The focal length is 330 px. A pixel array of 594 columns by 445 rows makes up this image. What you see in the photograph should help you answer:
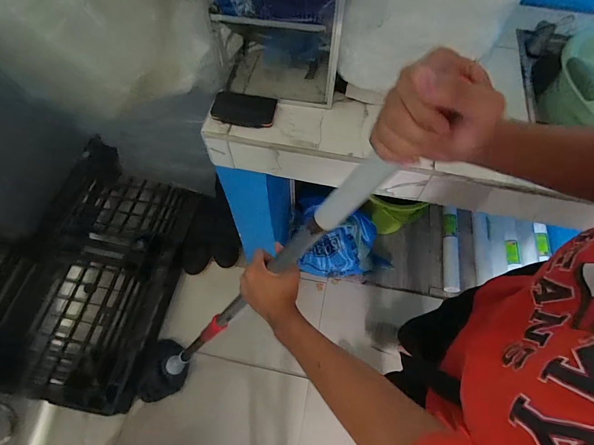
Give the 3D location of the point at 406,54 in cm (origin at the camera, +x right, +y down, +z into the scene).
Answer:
(18.6, -28.5, 55.3)

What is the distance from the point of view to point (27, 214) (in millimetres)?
1236

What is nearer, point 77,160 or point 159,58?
point 159,58

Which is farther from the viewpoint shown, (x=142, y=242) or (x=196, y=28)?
(x=142, y=242)

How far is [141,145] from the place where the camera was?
118.1cm

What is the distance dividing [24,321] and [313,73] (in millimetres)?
1292

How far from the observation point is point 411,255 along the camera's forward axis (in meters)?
1.362

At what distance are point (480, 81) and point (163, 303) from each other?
1.309 metres

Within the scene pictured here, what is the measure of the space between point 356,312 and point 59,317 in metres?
1.132

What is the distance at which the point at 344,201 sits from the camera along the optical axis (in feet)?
1.107

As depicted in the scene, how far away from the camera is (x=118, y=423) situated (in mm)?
1051

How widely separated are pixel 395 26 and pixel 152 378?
1.263 metres

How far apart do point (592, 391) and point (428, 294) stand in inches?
47.67

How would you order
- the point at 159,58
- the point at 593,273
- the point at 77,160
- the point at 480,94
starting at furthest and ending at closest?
the point at 77,160, the point at 159,58, the point at 593,273, the point at 480,94

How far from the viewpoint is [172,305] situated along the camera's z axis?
1.282 meters

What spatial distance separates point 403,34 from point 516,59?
409 mm

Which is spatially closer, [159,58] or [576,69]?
[159,58]

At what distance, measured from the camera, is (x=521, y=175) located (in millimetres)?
318

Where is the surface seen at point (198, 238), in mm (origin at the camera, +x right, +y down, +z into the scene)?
(-410, 66, 1368)

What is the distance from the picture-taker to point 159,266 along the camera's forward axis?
1.297 m

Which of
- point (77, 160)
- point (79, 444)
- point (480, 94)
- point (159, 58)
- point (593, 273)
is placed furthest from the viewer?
point (77, 160)

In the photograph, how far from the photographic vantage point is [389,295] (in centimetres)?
133.1

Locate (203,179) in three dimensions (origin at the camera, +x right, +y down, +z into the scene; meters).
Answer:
(-0.378, -0.175, 1.315)
